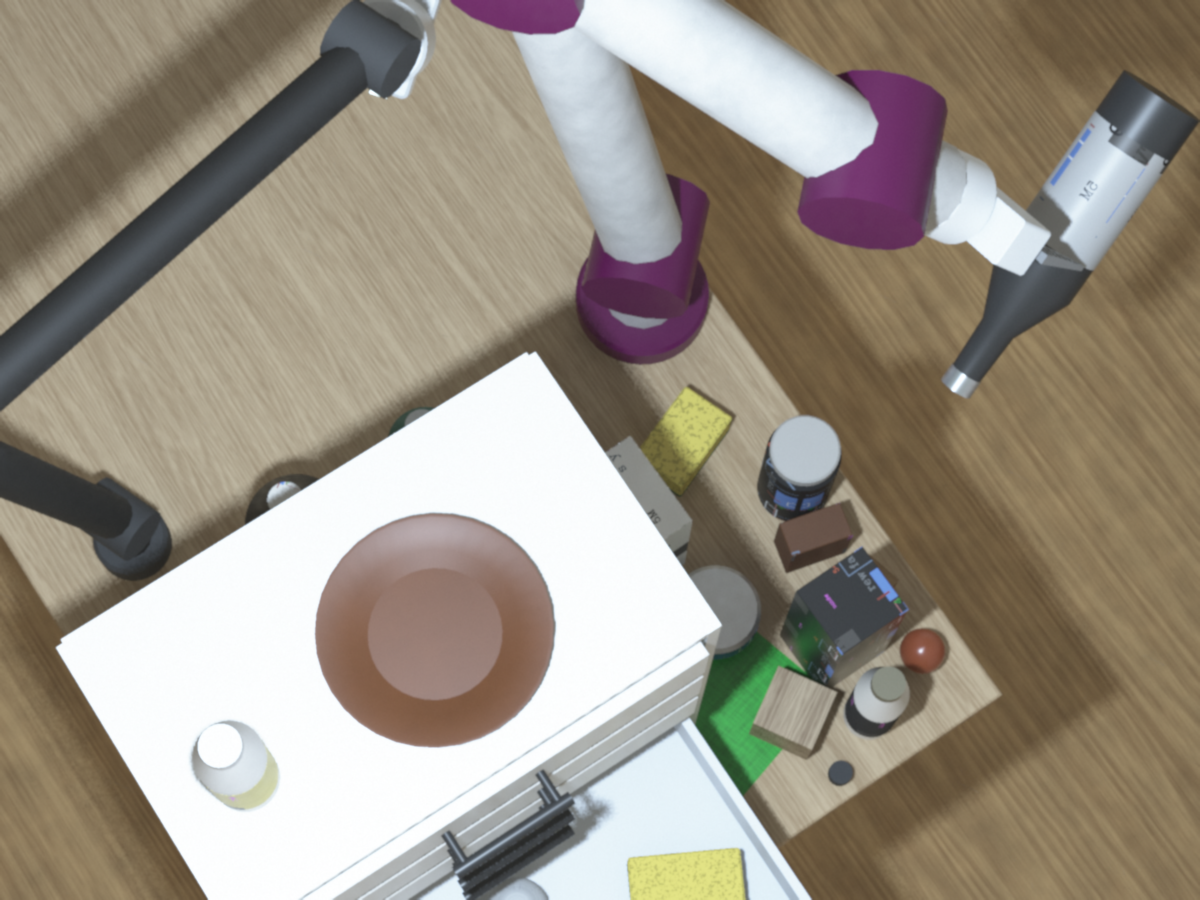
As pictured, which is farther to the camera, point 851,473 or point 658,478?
point 851,473

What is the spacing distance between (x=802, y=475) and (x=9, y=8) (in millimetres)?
957

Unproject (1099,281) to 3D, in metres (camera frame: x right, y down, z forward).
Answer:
(0.687, -0.232, 3.468)

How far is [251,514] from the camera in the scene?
2169mm

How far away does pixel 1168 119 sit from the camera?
205.5cm

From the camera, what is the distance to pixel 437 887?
2221mm

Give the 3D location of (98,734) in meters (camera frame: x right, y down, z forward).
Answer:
(-0.652, 0.370, 3.280)

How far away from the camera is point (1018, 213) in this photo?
2.00 m

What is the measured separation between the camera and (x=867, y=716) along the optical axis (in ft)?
7.45

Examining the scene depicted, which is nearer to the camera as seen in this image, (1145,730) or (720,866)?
(720,866)

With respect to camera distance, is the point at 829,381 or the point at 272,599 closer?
the point at 272,599

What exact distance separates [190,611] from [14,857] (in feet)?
4.72

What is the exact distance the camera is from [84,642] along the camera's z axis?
6.287ft

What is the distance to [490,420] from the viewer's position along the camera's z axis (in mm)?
1968

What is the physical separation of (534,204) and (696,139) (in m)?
1.04

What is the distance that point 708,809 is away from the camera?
224.3 cm

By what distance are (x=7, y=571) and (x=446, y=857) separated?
1460mm
